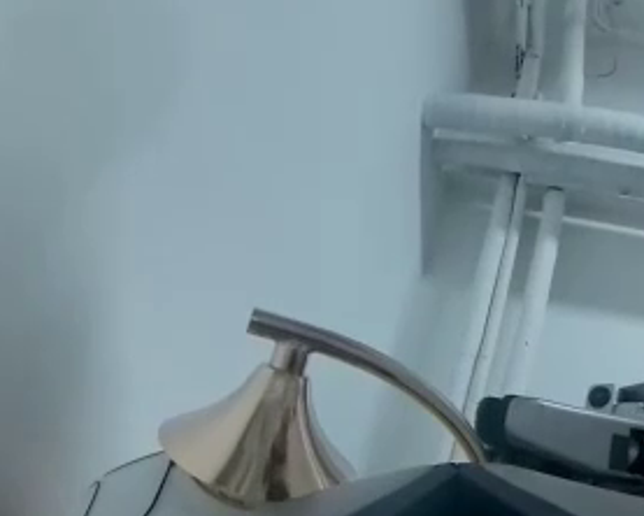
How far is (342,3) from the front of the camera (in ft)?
2.37

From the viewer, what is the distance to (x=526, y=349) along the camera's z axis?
970 millimetres

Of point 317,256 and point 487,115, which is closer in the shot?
point 317,256

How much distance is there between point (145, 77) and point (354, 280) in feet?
2.33

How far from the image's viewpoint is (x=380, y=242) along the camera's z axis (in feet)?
3.58

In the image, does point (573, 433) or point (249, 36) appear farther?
point (249, 36)

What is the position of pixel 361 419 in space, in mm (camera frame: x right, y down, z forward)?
(117, 570, 1173)

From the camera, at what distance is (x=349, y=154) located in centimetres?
87.3

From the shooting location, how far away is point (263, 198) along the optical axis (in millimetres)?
680

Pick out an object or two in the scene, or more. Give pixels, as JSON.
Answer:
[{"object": "cone fitting", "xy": [245, 433]}]

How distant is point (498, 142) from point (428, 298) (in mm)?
687

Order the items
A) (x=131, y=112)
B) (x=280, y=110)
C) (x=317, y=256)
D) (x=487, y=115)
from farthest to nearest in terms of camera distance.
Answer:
(x=487, y=115) > (x=317, y=256) > (x=280, y=110) > (x=131, y=112)

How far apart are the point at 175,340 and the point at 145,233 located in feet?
0.57

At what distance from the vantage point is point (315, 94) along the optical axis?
0.73m

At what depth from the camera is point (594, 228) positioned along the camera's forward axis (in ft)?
3.70

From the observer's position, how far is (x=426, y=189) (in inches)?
52.52

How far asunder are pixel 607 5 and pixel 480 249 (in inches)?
67.03

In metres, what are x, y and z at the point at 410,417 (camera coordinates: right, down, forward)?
(0.297, 0.585, 1.180)
